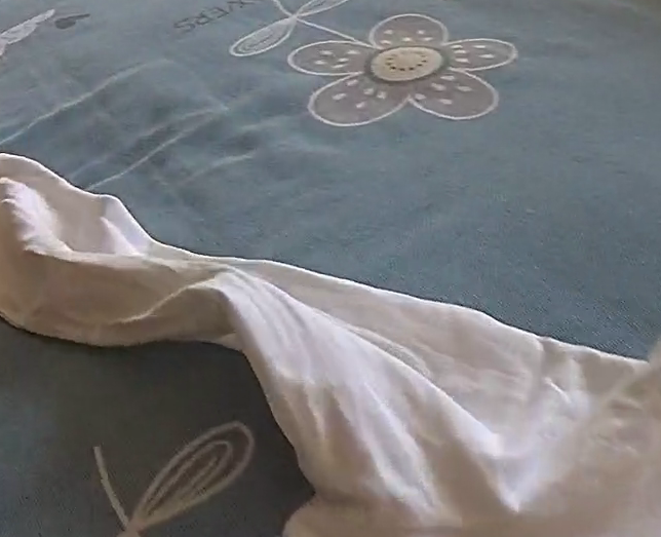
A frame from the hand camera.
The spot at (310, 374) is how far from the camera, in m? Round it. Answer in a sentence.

Measured from the camera, the spot at (310, 374) is 0.27 metres away.

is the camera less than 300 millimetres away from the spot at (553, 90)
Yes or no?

No

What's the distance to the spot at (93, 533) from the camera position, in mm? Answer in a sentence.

The camera is separated from the spot at (93, 533) by 271 millimetres.

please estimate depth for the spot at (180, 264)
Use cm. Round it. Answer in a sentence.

In camera coordinates, the spot at (180, 264) has a depth of 32 centimetres.

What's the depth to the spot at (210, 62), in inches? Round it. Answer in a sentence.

The spot at (210, 62) appears at a camera distance of 23 inches.

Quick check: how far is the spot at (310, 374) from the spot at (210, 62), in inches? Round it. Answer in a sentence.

The distance separating the spot at (310, 374) and the spot at (210, 62) is roughly 15 inches.

